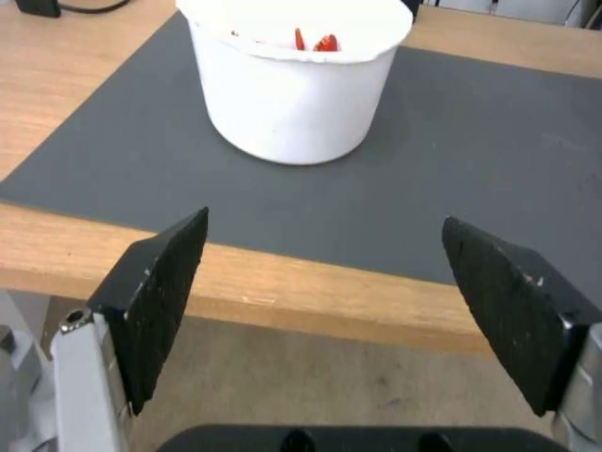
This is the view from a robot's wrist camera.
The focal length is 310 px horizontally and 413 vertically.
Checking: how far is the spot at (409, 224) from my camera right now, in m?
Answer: Around 0.271 m
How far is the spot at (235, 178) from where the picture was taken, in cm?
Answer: Around 28.3 cm
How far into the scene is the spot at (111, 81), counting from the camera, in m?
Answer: Around 0.358 m
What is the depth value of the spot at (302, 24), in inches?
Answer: Around 15.9 in
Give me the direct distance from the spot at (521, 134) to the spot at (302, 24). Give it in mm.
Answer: Around 301 mm
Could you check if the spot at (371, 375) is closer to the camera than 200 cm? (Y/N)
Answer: Y
